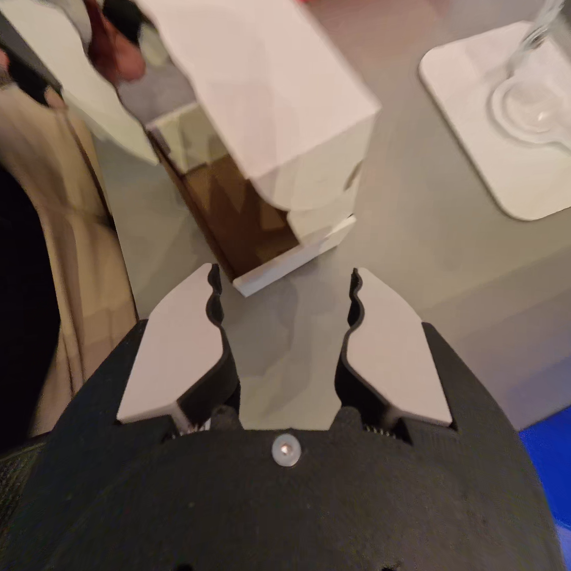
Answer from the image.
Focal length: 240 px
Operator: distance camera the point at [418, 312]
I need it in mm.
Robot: It's 224mm away.
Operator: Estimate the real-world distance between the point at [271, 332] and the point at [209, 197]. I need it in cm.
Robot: Around 14.8cm, point to point.
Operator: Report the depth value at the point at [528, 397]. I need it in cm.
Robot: 21.1cm.
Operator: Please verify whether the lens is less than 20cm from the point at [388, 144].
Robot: no
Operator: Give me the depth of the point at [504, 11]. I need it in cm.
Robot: The camera is 29.7cm from the point at [504, 11].
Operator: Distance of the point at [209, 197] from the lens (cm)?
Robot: The point at [209, 197] sits about 24.2cm away.
